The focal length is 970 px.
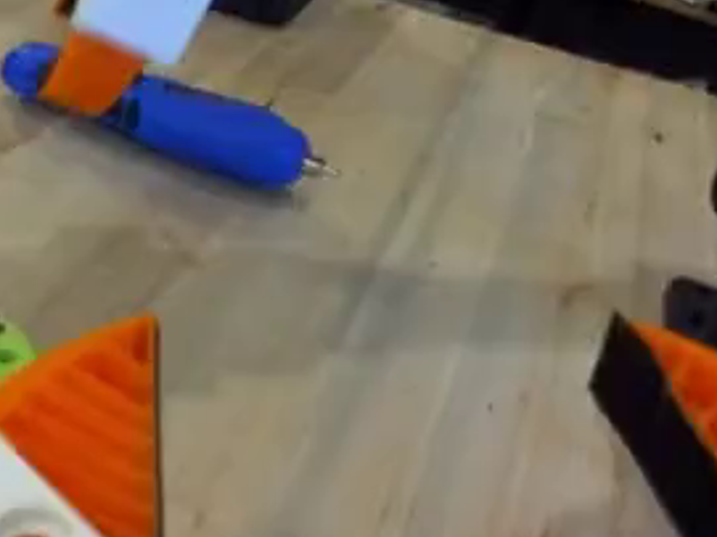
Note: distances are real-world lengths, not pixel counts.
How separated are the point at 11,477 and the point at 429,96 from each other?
2.259 feet

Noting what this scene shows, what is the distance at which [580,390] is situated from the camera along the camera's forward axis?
19.60 inches

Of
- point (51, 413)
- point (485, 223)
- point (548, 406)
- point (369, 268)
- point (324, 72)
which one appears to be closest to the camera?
point (51, 413)

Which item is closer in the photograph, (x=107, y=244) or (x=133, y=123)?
(x=107, y=244)

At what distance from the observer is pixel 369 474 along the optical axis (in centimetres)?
40.8

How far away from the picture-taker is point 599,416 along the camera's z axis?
483 millimetres

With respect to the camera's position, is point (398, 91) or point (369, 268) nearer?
point (369, 268)

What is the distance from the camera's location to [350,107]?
2.372ft

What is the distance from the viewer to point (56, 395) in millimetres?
130

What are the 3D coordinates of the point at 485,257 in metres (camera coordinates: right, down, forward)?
(0.070, -0.006, 0.583)

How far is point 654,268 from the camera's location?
0.623 meters

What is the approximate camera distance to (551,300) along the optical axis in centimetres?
56.1

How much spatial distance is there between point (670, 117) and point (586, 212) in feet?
0.730

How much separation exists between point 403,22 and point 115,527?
2.725ft

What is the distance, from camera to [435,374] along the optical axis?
477mm

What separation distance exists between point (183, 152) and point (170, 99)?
0.033 m

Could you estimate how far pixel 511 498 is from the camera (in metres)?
0.419

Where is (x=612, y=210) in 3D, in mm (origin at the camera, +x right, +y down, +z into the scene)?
(160, -37, 677)

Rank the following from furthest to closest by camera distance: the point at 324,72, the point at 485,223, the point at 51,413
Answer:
the point at 324,72
the point at 485,223
the point at 51,413

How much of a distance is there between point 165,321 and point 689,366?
0.329 metres

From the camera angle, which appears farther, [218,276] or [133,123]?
[133,123]

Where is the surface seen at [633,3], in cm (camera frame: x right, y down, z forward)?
(43.8, -43.3, 173.7)

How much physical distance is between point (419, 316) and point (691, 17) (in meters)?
1.354
